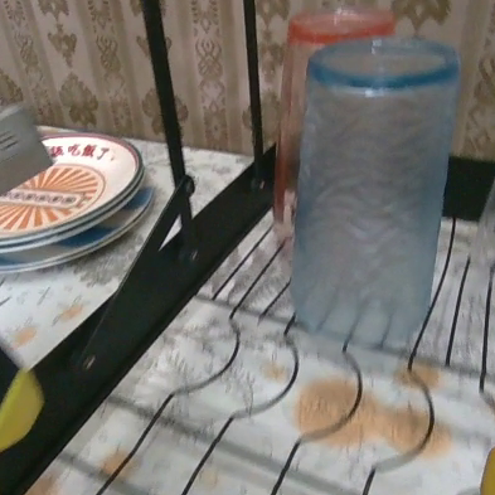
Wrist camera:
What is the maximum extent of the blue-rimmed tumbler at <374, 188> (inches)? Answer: 6.8 in
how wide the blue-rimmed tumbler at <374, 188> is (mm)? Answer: 73 mm
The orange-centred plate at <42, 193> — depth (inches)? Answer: 17.8 in
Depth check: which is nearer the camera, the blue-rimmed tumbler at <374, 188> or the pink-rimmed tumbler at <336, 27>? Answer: the blue-rimmed tumbler
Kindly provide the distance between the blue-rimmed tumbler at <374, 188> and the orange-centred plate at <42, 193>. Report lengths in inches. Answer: 12.9 in
